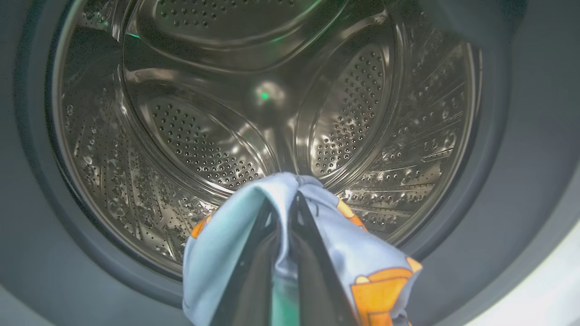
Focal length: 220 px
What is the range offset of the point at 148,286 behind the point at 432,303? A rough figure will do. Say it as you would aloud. twenty-six millimetres
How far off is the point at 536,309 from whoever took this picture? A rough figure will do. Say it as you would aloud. one hundred sixty-three millimetres
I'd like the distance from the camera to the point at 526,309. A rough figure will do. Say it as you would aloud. one hundred sixty-five millimetres
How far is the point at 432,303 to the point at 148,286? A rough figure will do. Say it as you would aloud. two hundred thirty-three millimetres
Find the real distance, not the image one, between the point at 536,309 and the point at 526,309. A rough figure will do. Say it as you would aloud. eight millimetres
